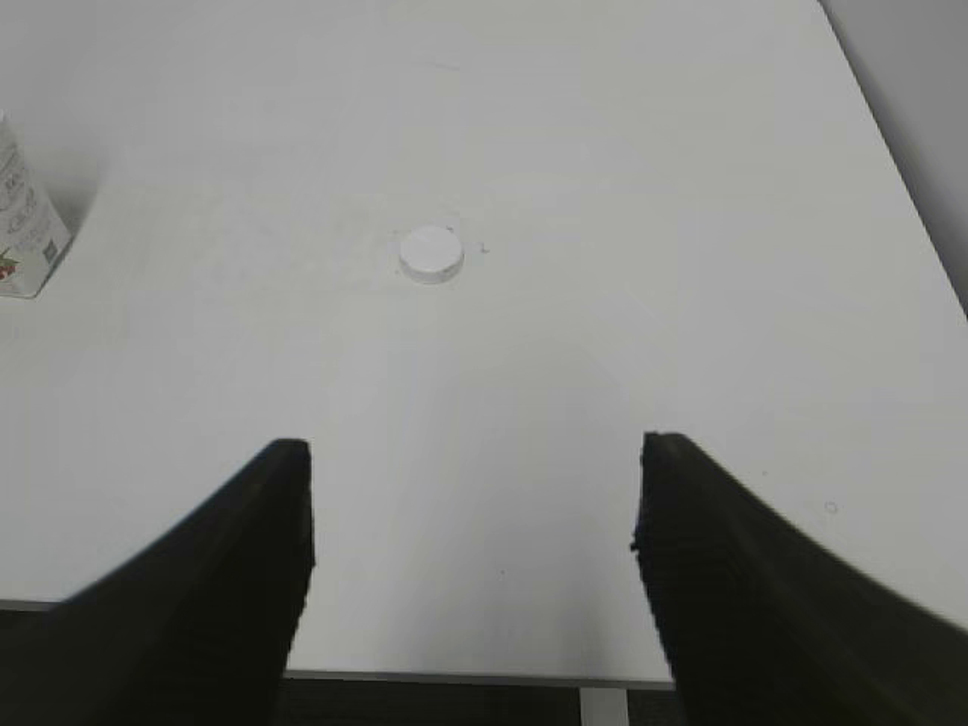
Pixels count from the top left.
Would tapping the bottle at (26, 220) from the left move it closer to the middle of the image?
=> yes
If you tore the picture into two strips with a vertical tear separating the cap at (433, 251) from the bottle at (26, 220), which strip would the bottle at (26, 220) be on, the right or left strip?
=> left
